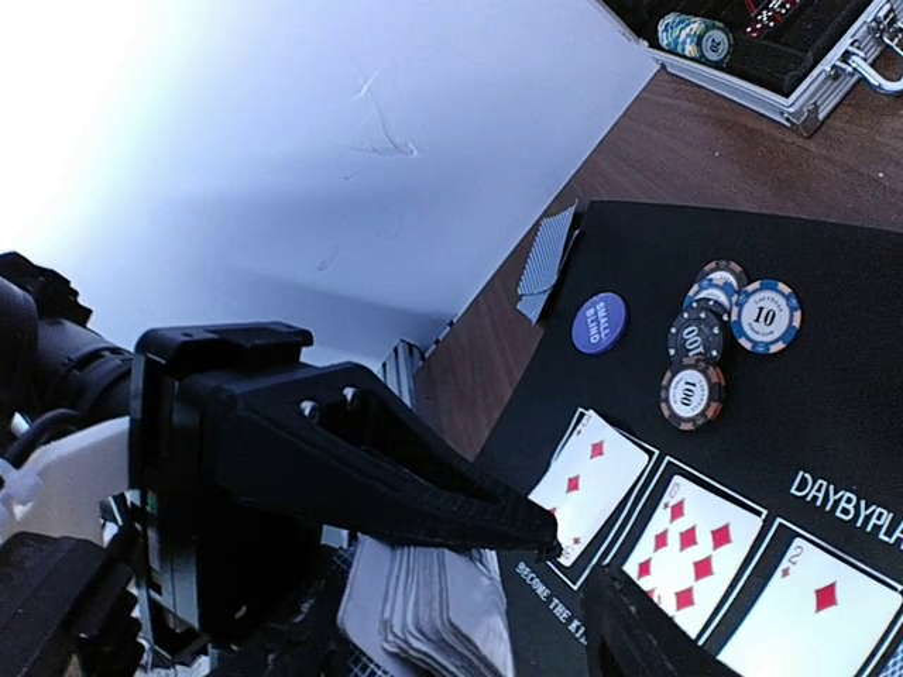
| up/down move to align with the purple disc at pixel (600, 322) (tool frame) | 0.034 m down |
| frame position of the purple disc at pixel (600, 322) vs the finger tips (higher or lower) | higher |
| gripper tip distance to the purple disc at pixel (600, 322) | 0.259 m |
